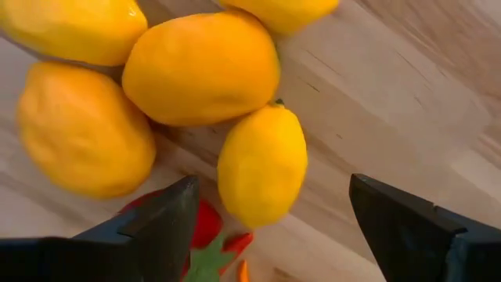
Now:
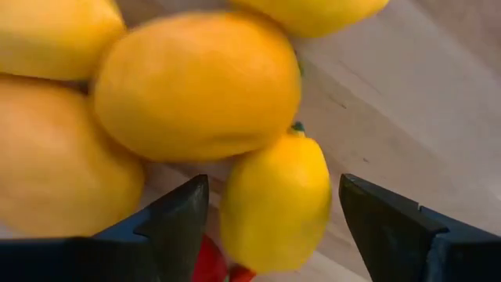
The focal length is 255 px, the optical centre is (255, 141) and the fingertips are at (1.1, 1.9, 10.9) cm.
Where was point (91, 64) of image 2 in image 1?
[122, 52]
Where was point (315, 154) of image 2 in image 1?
[292, 120]
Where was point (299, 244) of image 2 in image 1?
[283, 197]
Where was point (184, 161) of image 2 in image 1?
[191, 122]
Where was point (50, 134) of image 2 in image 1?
[90, 103]
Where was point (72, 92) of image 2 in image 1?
[105, 76]
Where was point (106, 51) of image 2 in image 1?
[133, 42]
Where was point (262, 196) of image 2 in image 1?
[251, 155]
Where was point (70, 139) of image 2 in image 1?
[105, 107]
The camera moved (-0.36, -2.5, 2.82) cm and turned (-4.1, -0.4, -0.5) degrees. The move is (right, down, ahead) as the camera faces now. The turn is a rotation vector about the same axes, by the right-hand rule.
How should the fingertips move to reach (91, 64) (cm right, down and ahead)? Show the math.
In image 1: (122, 52)
Lens distortion: small
Without the rotation = (122, 52) rotated by (4.1, 0.4, 0.5) degrees = (121, 30)
Disparity in y = 30 − 64 = -34 px
Pixels from centre = 30 − 141 = -111 px
Depth = (focal length × move down − pixels from centre × move ahead) / disparity = (255 × (-2.5) − (-111) × 2.82) / (-34) = (-637.5 − (-313.02)) / (-34) = -324.48 / (-34) = 9.5 cm
Right of the camera = (x − centre x) × depth / focal length = (91 − 255) × 9.5 / 255 = -6.1 cm
Down from the camera = (y − centre y) × depth / focal length = (64 − 141) × 9.5 / 255 = -2.9 cm
Offset = (right, down, depth) − fingertips = (-6.1, -2.9, 9.5) − (1.1, 1.9, 10.9) = (-7.2, -4.8, -1.4) cm
Between the fingers? no
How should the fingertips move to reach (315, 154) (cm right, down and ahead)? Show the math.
In image 1: (292, 120)
Lens distortion: small
Without the rotation = (292, 120) rotated by (4.1, 0.4, 0.5) degrees = (294, 102)
Disparity in y = 102 − 154 = -52 px
Pixels from centre = 102 − 141 = -39 px
Depth = (focal length × move down − pixels from centre × move ahead) / disparity = (255 × (-2.5) − (-39) × 2.82) / (-52) = (-637.5 − (-109.98)) / (-52) = -527.52 / (-52) = 10.1 cm
Right of the camera = (x − centre x) × depth / focal length = (315 − 255) × 10.1 / 255 = 2.4 cm
Down from the camera = (y − centre y) × depth / focal length = (154 − 141) × 10.1 / 255 = 0.5 cm
Offset = (right, down, depth) − fingertips = (2.4, 0.5, 10.1) − (1.1, 1.9, 10.9) = (1.3, -1.4, -0.8) cm
Between the fingers? maybe
